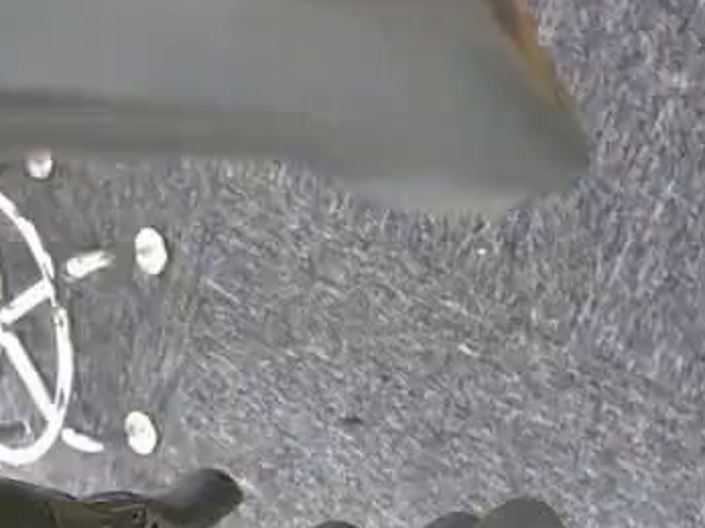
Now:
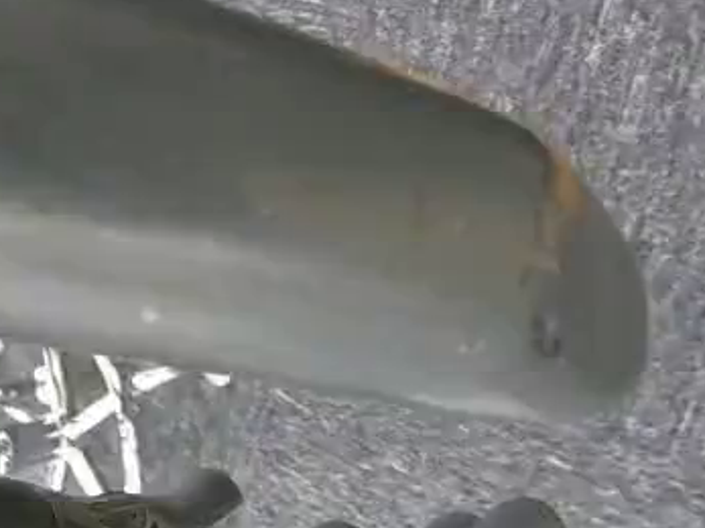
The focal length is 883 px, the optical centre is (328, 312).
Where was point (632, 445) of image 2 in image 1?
[535, 335]
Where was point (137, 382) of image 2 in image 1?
[70, 269]
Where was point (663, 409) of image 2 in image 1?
[564, 302]
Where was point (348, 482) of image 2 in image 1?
[273, 368]
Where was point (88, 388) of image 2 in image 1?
[22, 276]
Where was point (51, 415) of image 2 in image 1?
out of view
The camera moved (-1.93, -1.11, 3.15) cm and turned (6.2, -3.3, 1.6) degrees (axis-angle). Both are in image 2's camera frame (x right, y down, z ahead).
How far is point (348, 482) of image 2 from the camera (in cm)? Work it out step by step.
In image 1: (273, 368)
Lens distortion: small
Corrected for the turn = (273, 368) rotated by (-6.2, 3.3, -1.6) degrees = (327, 466)
Shift in x = 327 - 348 = -21 px
Pixels from centre = 327 - 328 = -1 px
Depth = (focal length * move right - pixels from centre * move ahead) / shift = (883 * (-1.93) - (-1) * 3.15) / (-21) = (-1704.19 - (-3.15)) / (-21) = -1701.04 / (-21) = 81.0 cm
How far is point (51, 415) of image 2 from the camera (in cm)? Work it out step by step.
In image 1: out of view, so can't triangulate
Estimated depth ~ 99.4 cm
